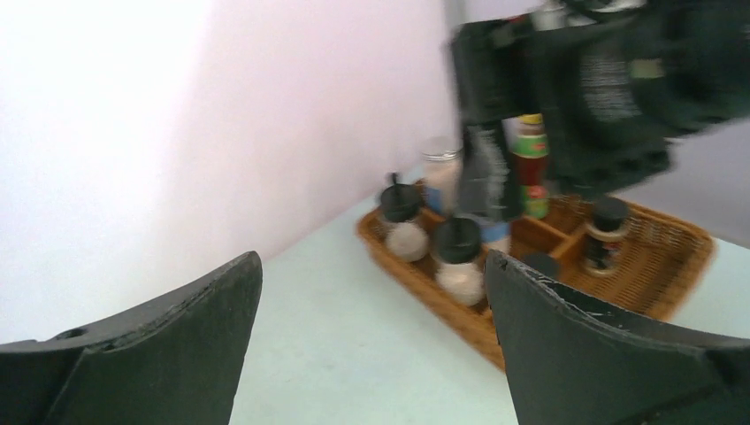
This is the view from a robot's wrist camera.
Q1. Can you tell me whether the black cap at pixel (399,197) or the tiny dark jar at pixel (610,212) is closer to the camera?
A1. tiny dark jar

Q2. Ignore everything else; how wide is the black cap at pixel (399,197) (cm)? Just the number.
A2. 6.0

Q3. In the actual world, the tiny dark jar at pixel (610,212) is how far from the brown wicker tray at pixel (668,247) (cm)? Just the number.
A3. 12.4

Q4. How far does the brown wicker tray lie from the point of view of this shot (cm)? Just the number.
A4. 49.1

